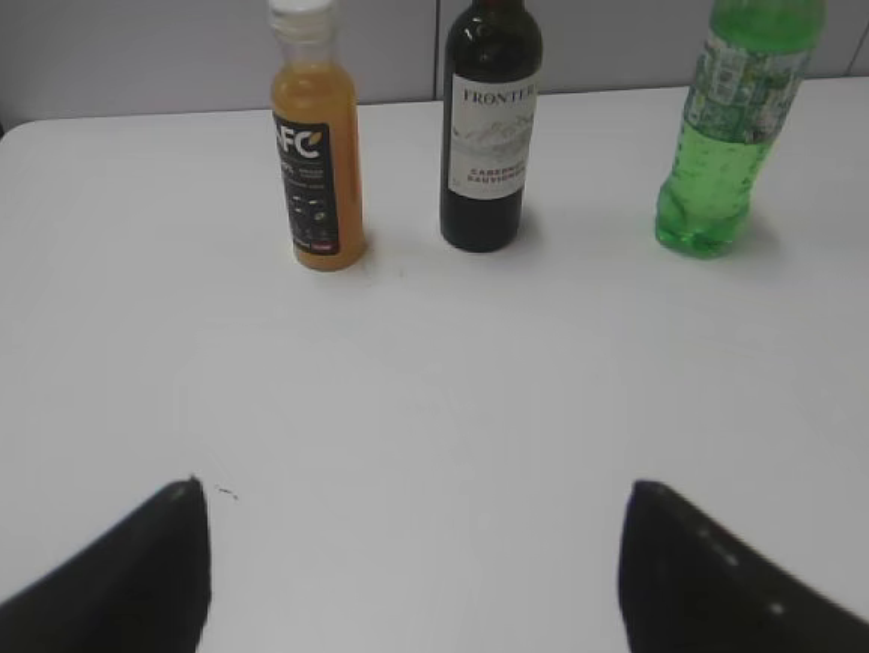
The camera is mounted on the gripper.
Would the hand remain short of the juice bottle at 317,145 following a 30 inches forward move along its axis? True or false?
False
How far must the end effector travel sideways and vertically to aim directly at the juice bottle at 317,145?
Left by 2.2 inches, then up by 1.0 inches
